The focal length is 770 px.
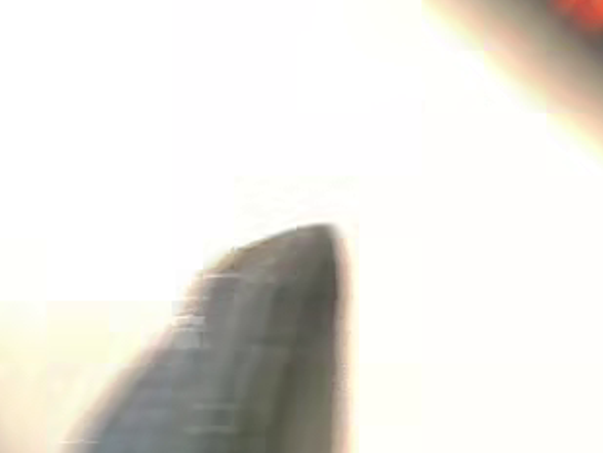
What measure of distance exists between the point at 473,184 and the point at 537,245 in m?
0.019

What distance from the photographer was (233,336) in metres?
0.069

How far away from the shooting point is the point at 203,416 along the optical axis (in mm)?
63

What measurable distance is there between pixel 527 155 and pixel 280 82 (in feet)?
0.187

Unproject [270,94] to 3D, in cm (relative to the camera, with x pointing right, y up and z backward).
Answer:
(-0.6, 2.9, -17.1)

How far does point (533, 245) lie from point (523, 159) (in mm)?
21

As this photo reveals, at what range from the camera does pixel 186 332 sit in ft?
0.237

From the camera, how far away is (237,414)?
6.2 centimetres

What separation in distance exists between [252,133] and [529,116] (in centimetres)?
6.2

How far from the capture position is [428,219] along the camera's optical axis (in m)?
0.158

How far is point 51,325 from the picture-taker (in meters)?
0.148

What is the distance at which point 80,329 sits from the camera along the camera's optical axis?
148 mm

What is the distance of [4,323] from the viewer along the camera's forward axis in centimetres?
14.8

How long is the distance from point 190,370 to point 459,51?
0.129 meters

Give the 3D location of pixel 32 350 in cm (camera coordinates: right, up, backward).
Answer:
(-4.7, -2.2, -14.6)

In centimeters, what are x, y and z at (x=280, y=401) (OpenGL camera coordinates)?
(-0.2, -1.5, -6.5)

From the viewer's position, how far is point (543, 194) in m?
0.163
